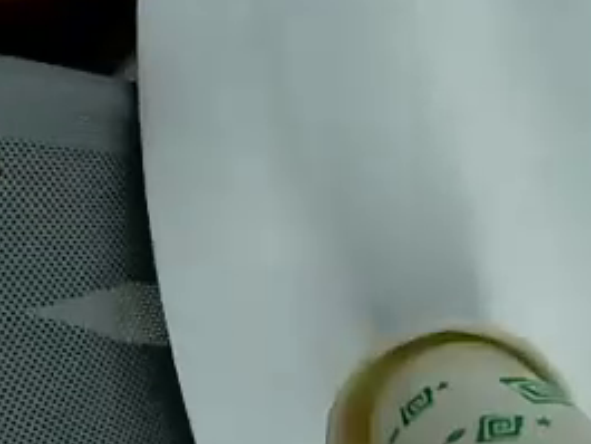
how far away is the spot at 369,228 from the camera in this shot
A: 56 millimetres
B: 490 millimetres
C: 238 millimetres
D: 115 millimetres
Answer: C
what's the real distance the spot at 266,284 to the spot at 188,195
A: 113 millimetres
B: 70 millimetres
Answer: B
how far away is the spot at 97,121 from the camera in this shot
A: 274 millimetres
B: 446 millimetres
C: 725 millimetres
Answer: A
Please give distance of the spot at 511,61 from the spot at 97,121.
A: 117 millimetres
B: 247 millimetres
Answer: B
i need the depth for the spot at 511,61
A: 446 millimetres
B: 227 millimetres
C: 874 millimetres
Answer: B
